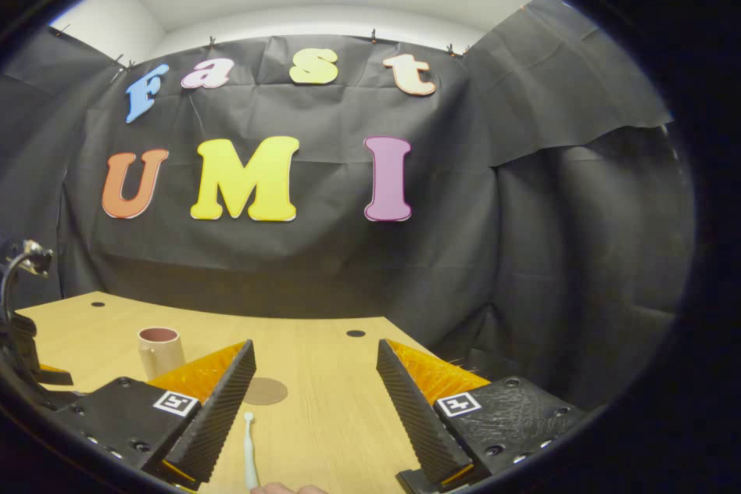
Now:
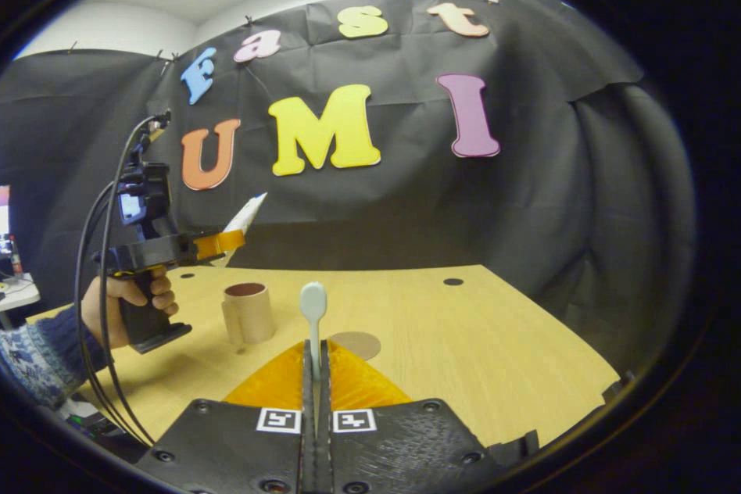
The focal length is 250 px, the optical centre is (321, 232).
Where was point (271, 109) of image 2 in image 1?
[200, 148]
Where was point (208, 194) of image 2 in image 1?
[124, 224]
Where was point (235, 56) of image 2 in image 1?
[183, 80]
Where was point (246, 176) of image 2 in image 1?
[164, 213]
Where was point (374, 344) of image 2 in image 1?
[280, 389]
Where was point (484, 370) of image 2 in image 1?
[381, 418]
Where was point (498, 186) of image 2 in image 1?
[405, 247]
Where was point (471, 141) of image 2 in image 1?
[384, 205]
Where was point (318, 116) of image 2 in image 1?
[244, 163]
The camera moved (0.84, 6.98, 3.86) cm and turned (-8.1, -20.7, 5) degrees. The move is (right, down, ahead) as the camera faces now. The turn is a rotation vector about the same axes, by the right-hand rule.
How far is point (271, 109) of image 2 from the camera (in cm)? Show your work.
Match in image 1: (200, 148)
Lens distortion: too large to triangulate
Estimated depth: about 76.9 cm
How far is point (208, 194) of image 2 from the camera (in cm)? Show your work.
Match in image 1: (124, 224)
Lens distortion: too large to triangulate
Estimated depth: about 89.0 cm
